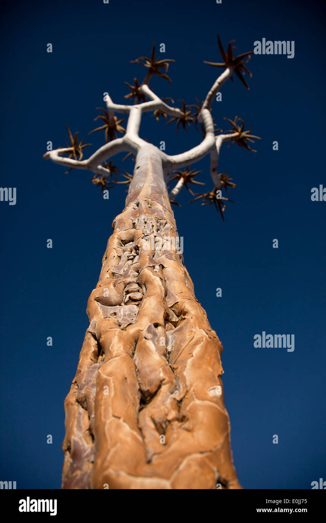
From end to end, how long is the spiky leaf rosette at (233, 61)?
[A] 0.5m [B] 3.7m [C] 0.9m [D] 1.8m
A

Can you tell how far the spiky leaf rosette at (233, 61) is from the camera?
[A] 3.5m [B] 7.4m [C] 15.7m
A

